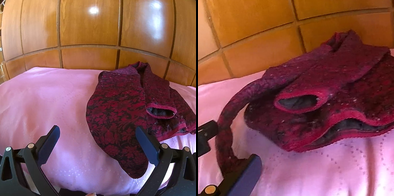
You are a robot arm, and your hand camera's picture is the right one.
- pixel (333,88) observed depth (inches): 9.5
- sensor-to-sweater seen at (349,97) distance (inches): 9.2
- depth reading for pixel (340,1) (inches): 21.0
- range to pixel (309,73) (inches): 13.3
